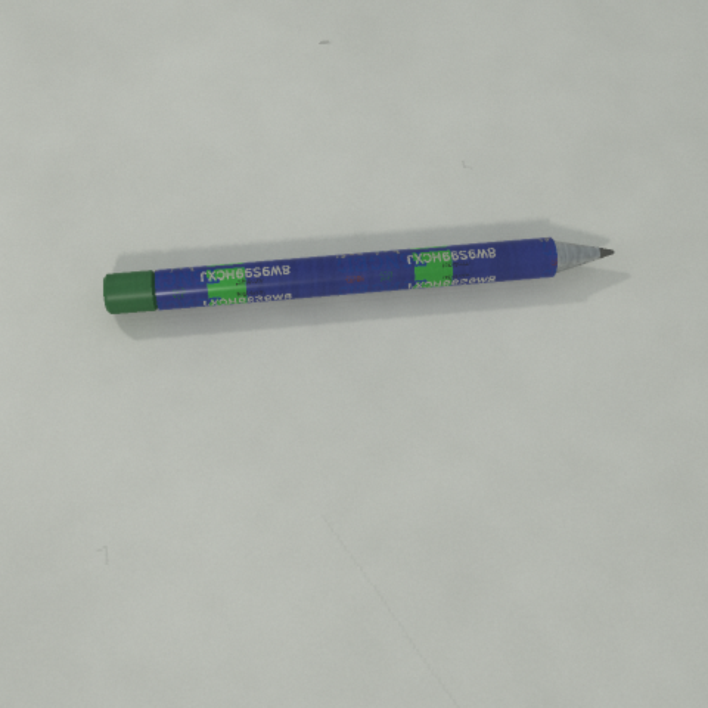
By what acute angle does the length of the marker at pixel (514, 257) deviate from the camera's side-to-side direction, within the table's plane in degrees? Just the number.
7
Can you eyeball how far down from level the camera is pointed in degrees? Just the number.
64
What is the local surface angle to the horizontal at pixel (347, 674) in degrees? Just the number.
0
